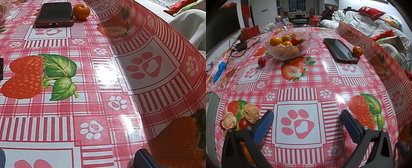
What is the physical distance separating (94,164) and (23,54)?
166 millimetres

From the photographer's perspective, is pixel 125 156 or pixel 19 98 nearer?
pixel 125 156

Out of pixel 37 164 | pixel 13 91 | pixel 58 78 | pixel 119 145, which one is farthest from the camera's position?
pixel 58 78

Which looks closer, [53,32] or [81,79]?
[81,79]

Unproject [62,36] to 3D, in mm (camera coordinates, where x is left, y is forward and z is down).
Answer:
(62, 237, -77)

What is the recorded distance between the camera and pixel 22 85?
0.147 metres

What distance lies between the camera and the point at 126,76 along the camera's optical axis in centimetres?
18.1

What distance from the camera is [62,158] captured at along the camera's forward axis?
102 mm

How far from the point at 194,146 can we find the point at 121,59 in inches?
5.48

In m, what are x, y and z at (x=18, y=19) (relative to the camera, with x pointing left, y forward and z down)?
(0.174, 0.281, -0.149)

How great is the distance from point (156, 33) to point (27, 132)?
182 millimetres

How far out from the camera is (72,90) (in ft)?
0.501

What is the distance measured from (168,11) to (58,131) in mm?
1050

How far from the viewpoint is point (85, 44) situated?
0.736 ft

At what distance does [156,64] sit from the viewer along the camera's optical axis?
0.570 feet

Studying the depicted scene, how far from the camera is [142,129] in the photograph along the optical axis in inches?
5.21

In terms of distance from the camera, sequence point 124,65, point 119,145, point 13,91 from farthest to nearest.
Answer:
point 124,65 → point 13,91 → point 119,145

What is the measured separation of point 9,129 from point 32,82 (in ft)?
0.192

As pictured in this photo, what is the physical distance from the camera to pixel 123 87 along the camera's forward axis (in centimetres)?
16.8

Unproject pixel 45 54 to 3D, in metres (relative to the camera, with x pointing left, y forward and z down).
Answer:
(0.074, 0.192, -0.041)

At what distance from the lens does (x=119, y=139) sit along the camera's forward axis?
12.2 cm

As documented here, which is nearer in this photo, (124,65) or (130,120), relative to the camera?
(130,120)

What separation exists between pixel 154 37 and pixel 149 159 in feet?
0.486
